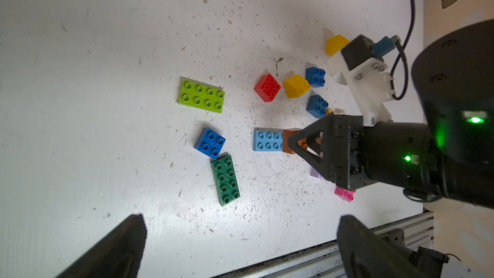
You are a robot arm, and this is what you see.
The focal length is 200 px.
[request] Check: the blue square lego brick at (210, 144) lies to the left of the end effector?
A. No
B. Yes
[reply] B
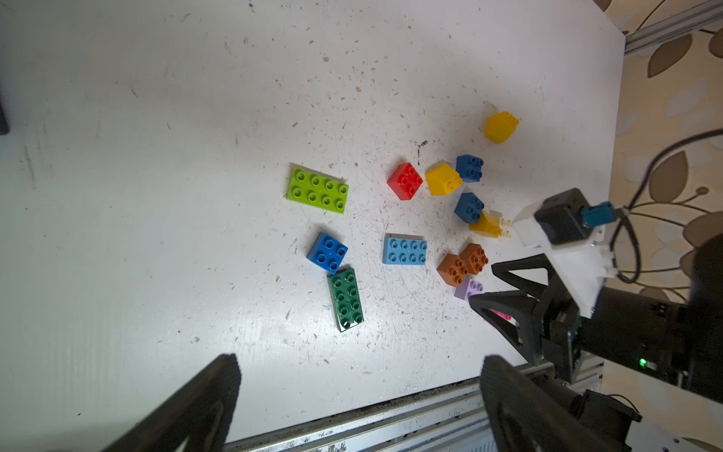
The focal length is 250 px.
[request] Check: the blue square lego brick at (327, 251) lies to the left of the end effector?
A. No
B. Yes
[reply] B
